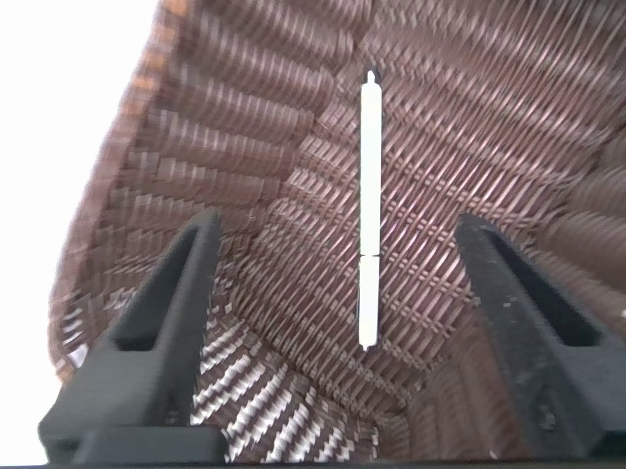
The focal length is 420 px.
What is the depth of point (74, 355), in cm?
20.2
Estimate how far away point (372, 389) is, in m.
0.224
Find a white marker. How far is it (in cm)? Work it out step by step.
Pixel: (370, 90)
Opposite edges: (368, 346), (371, 72)
Size in the image = √((371 − 368)² + (346 − 72)²) = 274 px
True size ≈ 14.1 cm
Distance = focal length × true size / size in the image = 420 × 14.1 / 274 = 21.6 cm
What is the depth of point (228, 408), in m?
0.215
